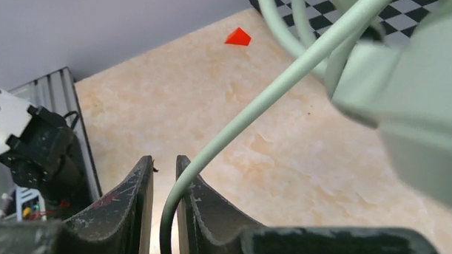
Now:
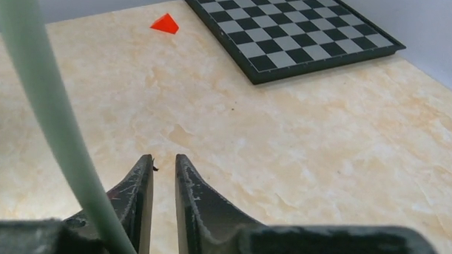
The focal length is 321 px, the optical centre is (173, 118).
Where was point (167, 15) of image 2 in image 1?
[238, 28]
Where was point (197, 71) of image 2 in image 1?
[271, 79]
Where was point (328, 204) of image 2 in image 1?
[413, 200]
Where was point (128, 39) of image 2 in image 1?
[206, 58]
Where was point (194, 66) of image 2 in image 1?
[269, 75]
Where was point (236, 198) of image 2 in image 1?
[316, 198]
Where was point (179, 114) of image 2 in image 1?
[258, 125]
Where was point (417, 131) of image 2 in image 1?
out of view
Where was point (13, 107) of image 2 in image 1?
[123, 134]
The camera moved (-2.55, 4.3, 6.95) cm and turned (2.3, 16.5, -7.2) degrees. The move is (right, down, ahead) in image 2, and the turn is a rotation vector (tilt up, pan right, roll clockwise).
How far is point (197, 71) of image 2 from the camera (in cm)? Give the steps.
Same point in image 1: (271, 79)
Lens distortion: small
With the camera's turn undone = (271, 79) rotated by (-2.3, -16.5, 7.2) degrees = (179, 100)
Disparity in y = 100 - 71 = 29 px
Pixels from centre = 100 - 118 = -18 px
Depth = (focal length * move down - pixels from centre * move ahead) / disparity = (321 * 4.3 - (-18) * 6.95) / 29 = (1380.3 - (-125.1)) / 29 = 1505.4 / 29 = 51.9 cm
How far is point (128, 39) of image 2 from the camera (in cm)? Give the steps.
Same point in image 1: (206, 58)
Lens distortion: small
With the camera's turn undone = (206, 58) rotated by (-2.3, -16.5, 7.2) degrees = (120, 70)
Disparity in y = 70 - 39 = 31 px
Pixels from centre = 70 - 118 = -48 px
Depth = (focal length * move down - pixels from centre * move ahead) / disparity = (321 * 4.3 - (-48) * 6.95) / 31 = (1380.3 - (-333.6)) / 31 = 1713.9 / 31 = 55.3 cm
